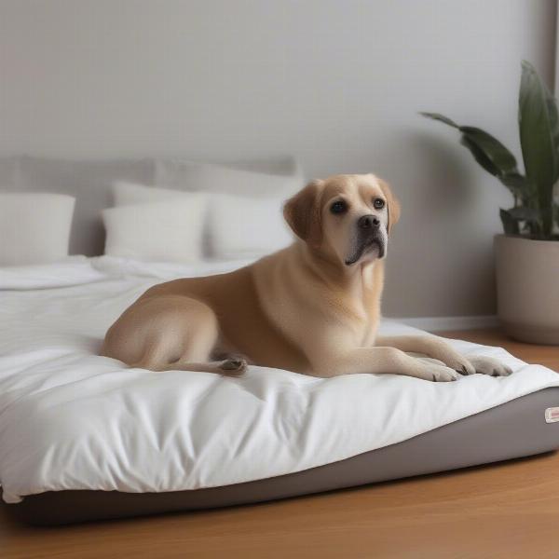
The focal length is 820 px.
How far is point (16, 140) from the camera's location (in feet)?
11.7

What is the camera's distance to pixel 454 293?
4.38m

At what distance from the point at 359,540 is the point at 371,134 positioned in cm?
279

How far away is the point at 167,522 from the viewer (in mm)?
1705

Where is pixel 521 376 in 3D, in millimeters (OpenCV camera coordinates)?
(621, 250, 2102)

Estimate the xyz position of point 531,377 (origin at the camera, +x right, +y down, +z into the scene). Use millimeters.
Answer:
(650, 253, 2109)

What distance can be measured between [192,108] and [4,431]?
236cm

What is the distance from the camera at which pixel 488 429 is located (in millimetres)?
2006

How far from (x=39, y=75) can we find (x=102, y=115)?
0.31 metres

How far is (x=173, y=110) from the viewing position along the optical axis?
3.77 metres

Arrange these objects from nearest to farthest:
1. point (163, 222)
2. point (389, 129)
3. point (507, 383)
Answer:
point (507, 383)
point (163, 222)
point (389, 129)

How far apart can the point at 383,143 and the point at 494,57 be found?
2.56 ft

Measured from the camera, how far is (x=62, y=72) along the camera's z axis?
3.58m

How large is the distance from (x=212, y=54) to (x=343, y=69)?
2.16ft

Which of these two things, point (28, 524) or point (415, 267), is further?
point (415, 267)

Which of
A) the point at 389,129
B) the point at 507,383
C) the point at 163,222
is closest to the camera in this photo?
the point at 507,383

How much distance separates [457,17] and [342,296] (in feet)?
8.37

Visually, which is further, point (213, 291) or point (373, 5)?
point (373, 5)

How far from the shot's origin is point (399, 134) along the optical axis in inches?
164

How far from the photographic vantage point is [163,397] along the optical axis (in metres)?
1.79

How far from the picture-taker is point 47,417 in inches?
65.8

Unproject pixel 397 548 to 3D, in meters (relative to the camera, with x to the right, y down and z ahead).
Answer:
(0.23, 0.53, 1.61)

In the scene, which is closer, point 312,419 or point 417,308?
point 312,419
